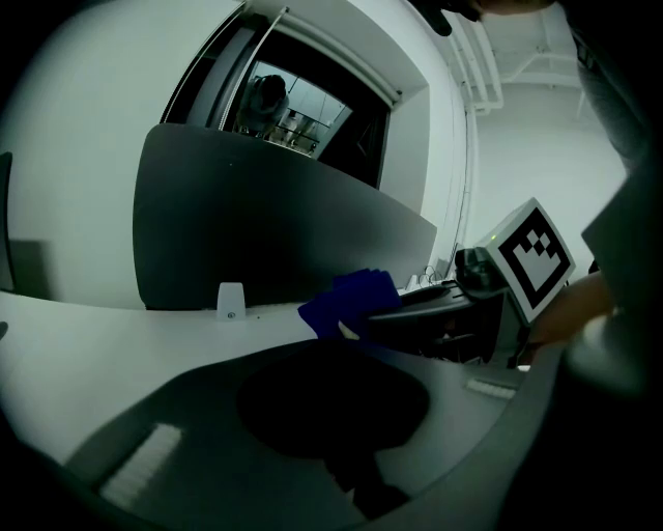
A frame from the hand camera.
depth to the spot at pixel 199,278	172mm
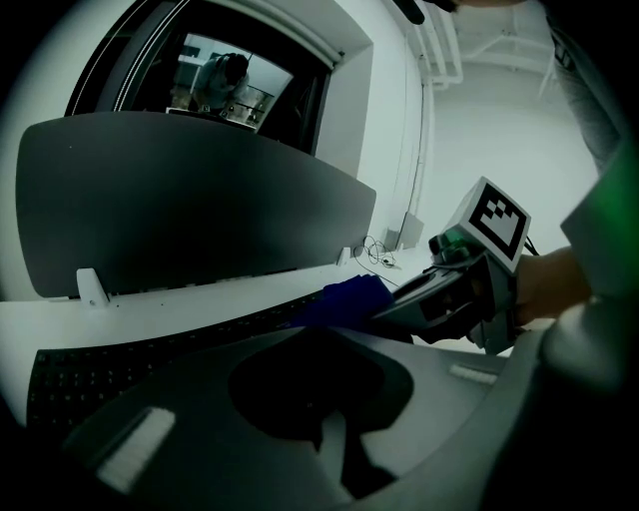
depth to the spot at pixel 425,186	1145mm
